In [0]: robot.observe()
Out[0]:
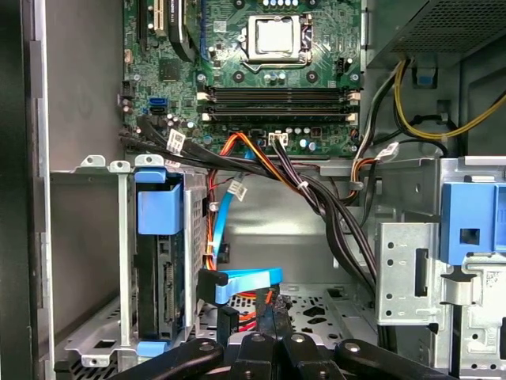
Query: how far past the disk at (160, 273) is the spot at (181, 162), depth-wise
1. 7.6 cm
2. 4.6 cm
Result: 1. 7.6 cm
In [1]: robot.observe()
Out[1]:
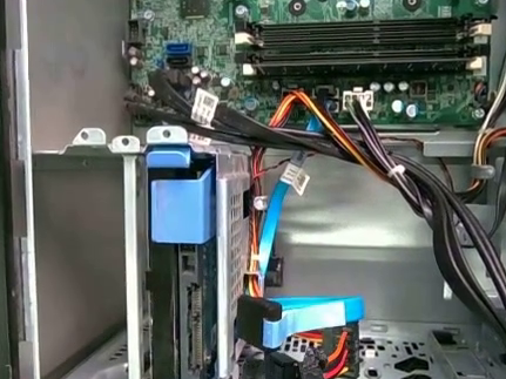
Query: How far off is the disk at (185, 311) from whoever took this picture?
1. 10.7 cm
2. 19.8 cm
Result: 2. 19.8 cm
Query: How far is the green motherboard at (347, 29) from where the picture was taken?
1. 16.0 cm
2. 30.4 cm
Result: 2. 30.4 cm
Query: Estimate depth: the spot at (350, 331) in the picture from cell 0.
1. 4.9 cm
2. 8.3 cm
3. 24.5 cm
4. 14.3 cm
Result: 3. 24.5 cm
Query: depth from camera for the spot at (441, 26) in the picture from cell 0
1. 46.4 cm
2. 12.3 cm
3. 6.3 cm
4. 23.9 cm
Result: 4. 23.9 cm
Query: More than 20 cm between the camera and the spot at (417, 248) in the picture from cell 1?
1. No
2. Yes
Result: 2. Yes
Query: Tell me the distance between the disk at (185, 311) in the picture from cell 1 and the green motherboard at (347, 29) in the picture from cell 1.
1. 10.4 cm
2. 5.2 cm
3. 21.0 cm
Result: 3. 21.0 cm
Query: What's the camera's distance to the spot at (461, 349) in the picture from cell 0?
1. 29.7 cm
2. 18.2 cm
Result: 2. 18.2 cm
